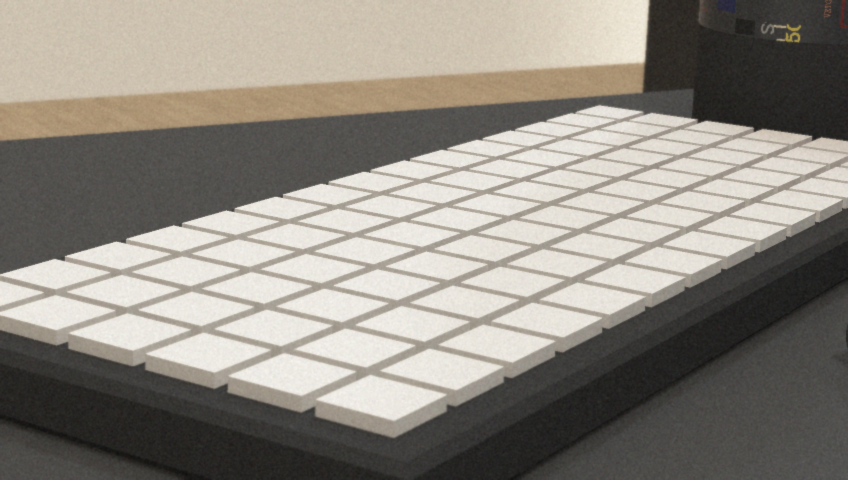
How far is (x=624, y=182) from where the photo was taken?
0.467 metres

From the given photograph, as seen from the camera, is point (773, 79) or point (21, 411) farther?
point (773, 79)

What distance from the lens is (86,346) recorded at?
1.066 feet

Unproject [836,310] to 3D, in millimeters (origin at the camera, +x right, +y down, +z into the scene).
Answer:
(98, 17, 419)

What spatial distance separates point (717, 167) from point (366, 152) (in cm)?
13.1

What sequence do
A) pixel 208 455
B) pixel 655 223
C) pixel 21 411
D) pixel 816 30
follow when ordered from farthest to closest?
pixel 816 30, pixel 655 223, pixel 21 411, pixel 208 455

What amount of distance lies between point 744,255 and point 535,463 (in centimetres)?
11.2

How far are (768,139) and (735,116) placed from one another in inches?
2.26

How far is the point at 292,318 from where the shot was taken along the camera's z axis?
34.1 cm

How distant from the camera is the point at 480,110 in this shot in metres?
0.653

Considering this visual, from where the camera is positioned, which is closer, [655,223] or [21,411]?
[21,411]

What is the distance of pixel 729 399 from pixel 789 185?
13.4 cm

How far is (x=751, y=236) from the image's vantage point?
0.415m

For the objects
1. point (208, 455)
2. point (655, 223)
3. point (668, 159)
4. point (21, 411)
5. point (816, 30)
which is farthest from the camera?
point (816, 30)

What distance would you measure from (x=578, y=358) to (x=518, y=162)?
0.534 ft

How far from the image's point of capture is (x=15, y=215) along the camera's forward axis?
47.8 cm

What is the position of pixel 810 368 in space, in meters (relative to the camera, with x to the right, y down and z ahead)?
(0.082, 0.027, 0.376)

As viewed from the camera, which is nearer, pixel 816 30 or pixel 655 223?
pixel 655 223

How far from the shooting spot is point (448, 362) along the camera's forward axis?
1.044 ft

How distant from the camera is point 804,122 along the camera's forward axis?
0.576m

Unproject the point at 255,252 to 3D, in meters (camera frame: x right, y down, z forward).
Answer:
(-0.037, 0.003, 0.386)

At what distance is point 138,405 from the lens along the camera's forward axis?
30.7 centimetres

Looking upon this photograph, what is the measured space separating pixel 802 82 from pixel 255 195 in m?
0.186
